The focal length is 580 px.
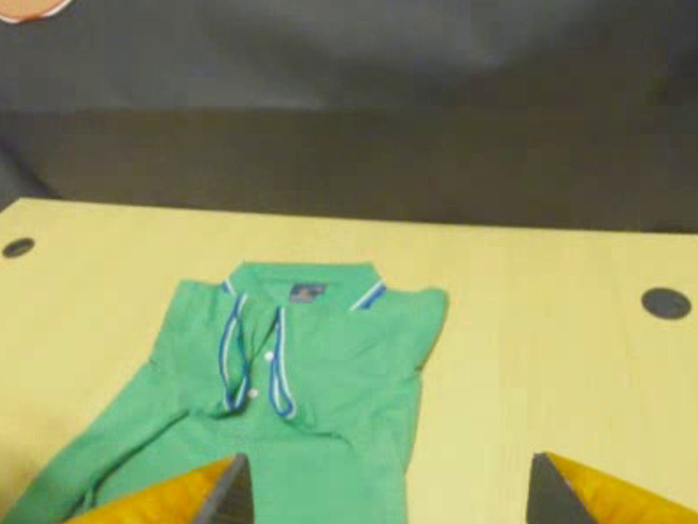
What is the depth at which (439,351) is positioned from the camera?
511mm

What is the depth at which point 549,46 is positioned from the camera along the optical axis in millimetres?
495

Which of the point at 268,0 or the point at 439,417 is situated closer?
the point at 439,417

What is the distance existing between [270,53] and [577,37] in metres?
0.333

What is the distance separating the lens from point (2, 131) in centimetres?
78.7

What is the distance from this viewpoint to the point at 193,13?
0.584 m

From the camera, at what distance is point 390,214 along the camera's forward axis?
713 mm

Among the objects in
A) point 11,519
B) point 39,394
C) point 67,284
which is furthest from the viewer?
point 67,284

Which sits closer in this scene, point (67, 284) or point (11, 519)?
point (11, 519)

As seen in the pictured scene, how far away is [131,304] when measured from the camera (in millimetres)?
609

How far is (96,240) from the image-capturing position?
2.427 feet

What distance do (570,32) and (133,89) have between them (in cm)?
53.6

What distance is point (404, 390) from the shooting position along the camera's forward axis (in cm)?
46.5

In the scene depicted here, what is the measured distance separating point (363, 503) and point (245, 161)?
1.627 feet

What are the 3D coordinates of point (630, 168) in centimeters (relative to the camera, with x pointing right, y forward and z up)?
(31.9, 57.5, 11.7)

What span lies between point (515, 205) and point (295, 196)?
0.927ft

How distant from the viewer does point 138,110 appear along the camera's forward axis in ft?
2.244

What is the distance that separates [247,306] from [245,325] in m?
0.035

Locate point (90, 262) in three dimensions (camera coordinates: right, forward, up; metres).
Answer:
(-0.343, 0.693, -0.005)

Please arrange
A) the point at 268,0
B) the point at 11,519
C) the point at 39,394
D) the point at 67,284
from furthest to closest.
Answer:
the point at 67,284 → the point at 268,0 → the point at 39,394 → the point at 11,519

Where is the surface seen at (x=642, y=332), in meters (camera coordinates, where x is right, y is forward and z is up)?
(0.284, 0.494, -0.083)

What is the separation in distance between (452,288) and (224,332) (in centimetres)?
24.2

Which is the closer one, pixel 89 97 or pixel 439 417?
pixel 439 417
